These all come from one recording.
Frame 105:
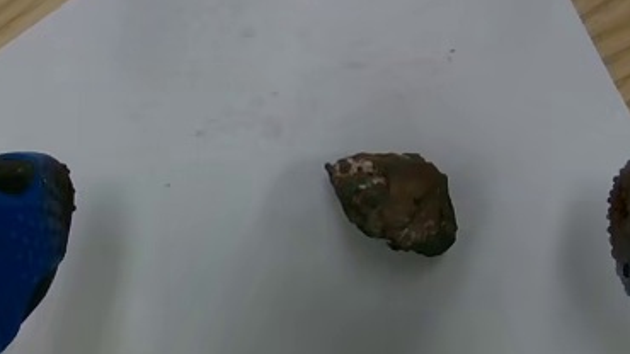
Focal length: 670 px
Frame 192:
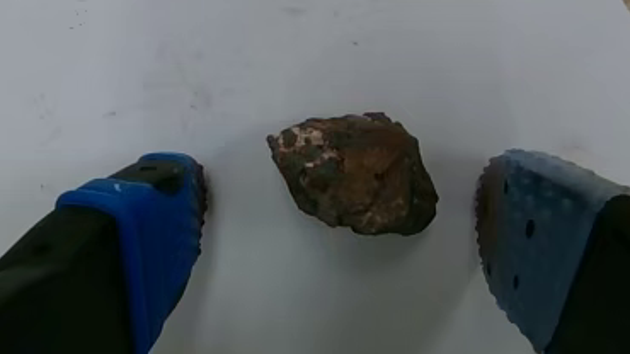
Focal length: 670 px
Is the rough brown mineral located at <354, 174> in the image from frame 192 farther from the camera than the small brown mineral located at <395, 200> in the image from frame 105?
no
